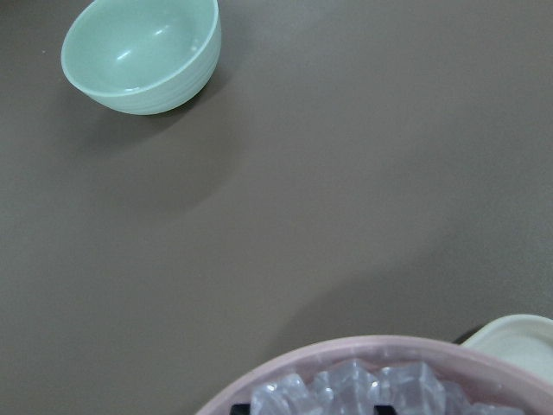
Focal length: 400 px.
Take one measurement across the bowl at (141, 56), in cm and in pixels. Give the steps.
Physical size ≈ 12.8 cm
Opposite edges: (60, 57), (218, 57)
Apparent size = 218 - 60 = 158 px
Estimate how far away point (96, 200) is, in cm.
32.6
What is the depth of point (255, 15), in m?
0.383
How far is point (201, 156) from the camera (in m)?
0.324
